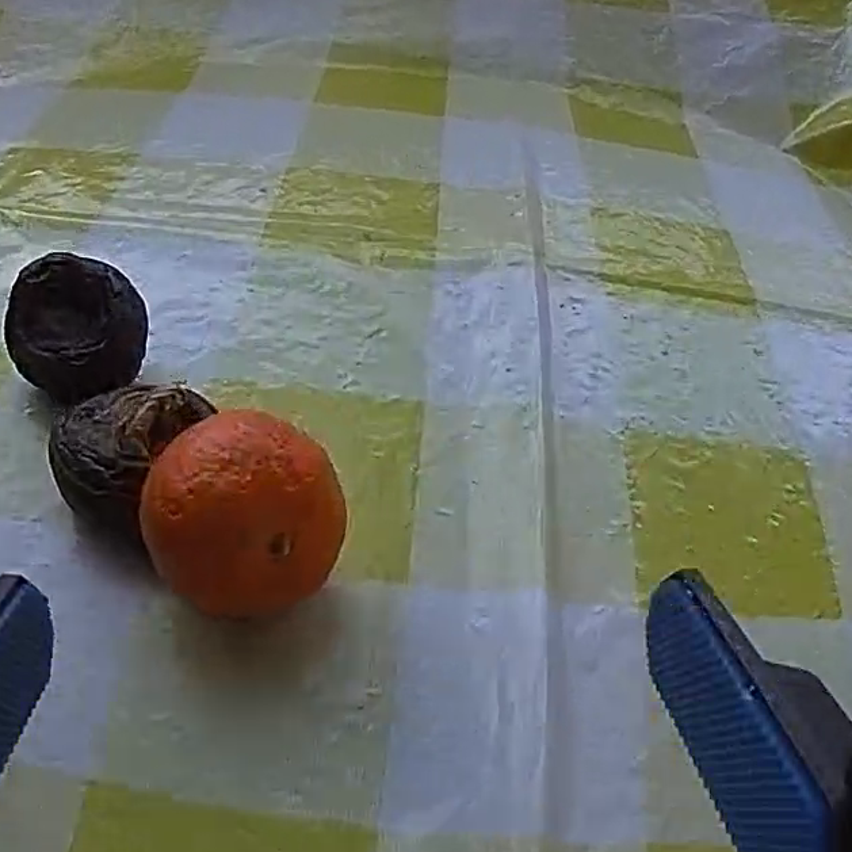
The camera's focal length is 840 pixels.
Query: Does the orange at 244,503 have a width above 0.02 meters? Return a boolean.
Result: true
Query: Considering only the image's vertical axis, to reach the cloth at 665,172, which way does the dark wrinkled fruit at 77,325 need to move?
Result: up
Query: Taking the cloth at 665,172 as reference, does the orange at 244,503 lie to the right or left of it in the picture?
Result: left
Query: Which way, left or right, should the dark wrinkled fruit at 77,325 be dragged across the image to reach the cloth at 665,172?
Result: right
Query: Relative to the cloth at 665,172, is the orange at 244,503 up or down in the image?
Result: down
